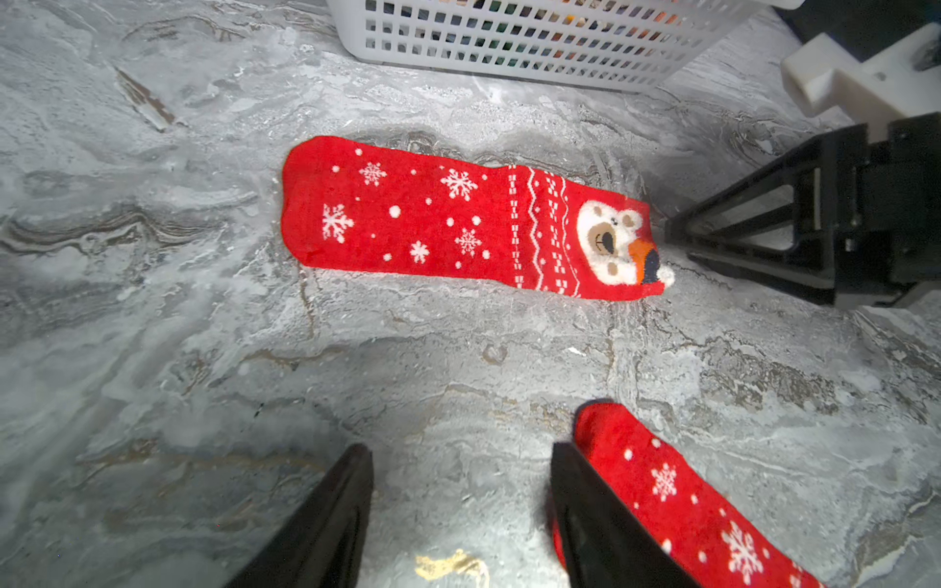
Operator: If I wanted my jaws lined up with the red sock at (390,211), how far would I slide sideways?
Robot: Left: 4.4 cm.
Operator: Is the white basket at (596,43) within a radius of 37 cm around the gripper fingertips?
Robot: Yep.
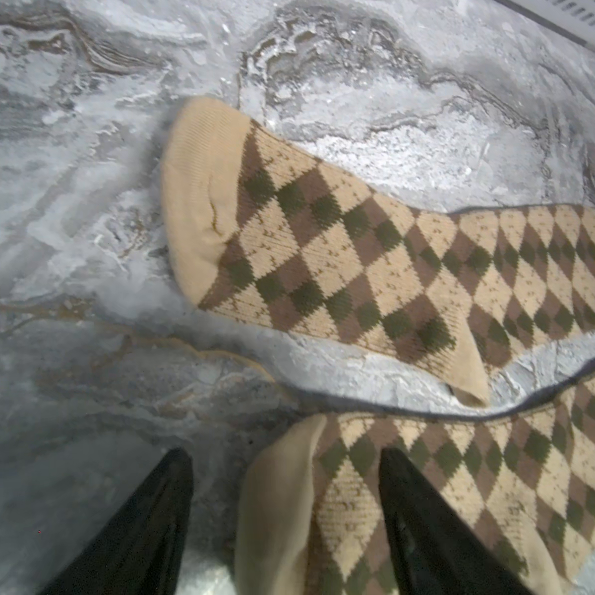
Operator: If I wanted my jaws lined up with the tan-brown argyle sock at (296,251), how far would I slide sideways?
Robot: Right: 0.3 cm.
